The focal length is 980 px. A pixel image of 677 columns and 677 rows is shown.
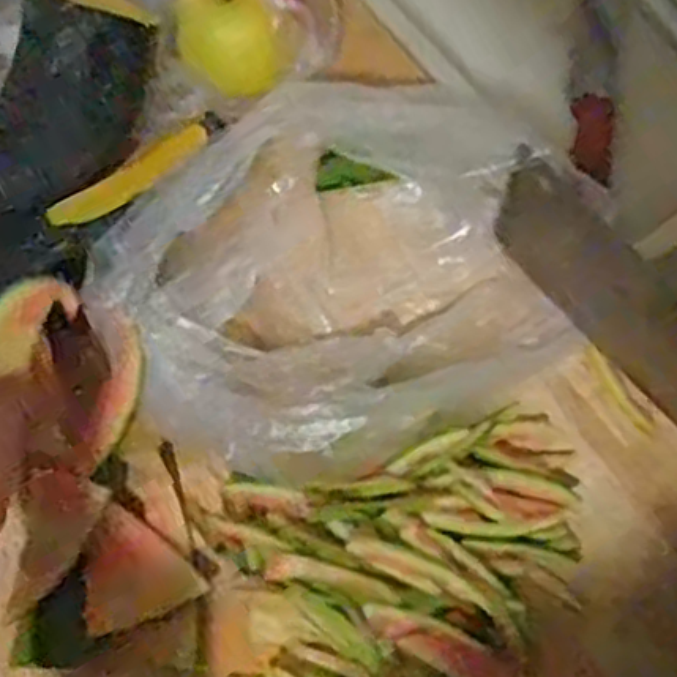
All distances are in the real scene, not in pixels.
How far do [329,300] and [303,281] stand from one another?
17 millimetres

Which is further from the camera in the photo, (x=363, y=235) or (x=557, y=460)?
(x=363, y=235)

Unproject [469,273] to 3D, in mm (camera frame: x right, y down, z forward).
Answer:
(70, -35, 520)

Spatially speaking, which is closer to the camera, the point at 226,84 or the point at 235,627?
the point at 235,627

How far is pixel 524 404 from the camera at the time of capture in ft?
1.639

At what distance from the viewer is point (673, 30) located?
0.540 metres

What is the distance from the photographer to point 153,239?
1.617 ft

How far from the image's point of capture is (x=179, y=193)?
0.495 m

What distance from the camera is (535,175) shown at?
1.464 ft

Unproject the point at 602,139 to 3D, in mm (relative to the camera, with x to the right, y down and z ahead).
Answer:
(156, -118, 571)

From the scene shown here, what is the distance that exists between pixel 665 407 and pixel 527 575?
0.109m

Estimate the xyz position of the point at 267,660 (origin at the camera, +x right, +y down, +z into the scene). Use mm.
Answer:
(-34, 154, 482)

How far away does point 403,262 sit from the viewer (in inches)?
21.32

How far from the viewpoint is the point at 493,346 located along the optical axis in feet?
1.661

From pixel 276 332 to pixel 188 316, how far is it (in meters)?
0.047

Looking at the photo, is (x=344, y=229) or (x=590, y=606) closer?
(x=590, y=606)

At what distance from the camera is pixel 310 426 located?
17.90 inches

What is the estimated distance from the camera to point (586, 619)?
0.468 meters

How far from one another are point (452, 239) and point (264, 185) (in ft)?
0.359

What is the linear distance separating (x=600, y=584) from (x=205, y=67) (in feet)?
1.113

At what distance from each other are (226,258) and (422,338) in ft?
0.386
